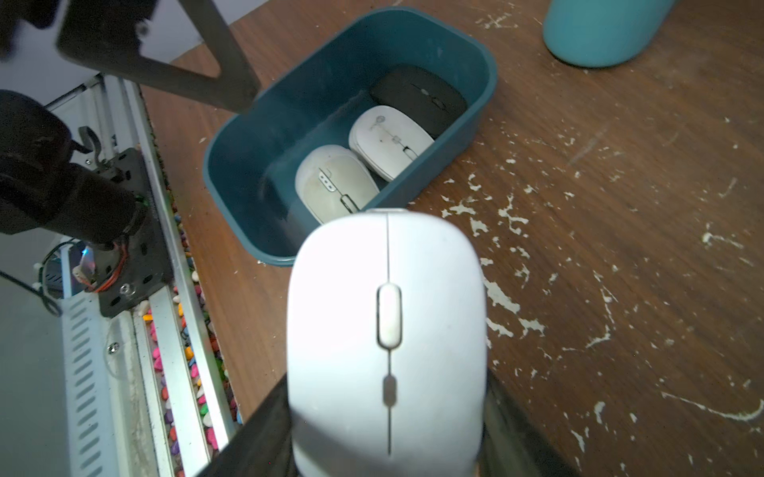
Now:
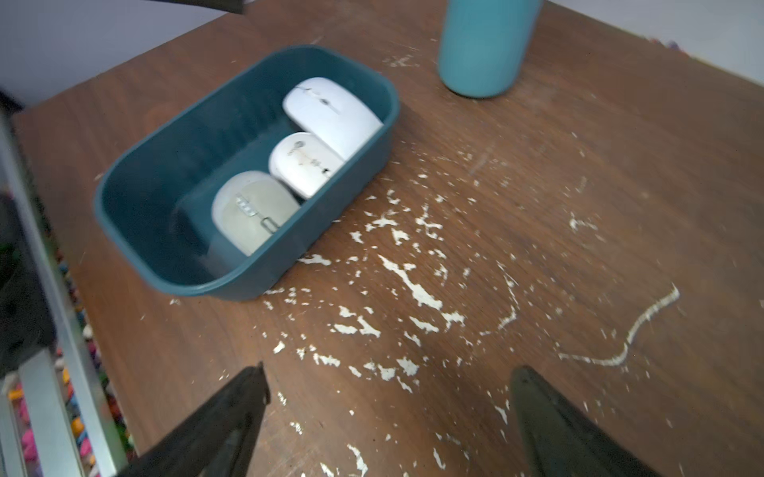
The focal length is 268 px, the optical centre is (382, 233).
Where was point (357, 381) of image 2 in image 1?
hidden
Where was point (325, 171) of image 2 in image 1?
[405, 148]
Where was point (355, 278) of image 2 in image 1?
hidden
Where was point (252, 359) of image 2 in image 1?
hidden
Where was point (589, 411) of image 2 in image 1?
[694, 466]
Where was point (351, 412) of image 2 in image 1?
hidden
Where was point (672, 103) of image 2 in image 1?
out of view
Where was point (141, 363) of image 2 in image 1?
[233, 311]
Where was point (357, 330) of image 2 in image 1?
hidden
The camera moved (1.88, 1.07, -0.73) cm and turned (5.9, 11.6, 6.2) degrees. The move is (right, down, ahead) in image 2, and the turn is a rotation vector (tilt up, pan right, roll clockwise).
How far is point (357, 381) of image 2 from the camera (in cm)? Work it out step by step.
In image 1: hidden, so can't triangulate
Depth: about 20.0 cm
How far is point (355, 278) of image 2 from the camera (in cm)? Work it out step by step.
In image 1: hidden, so can't triangulate
Depth: about 23.5 cm
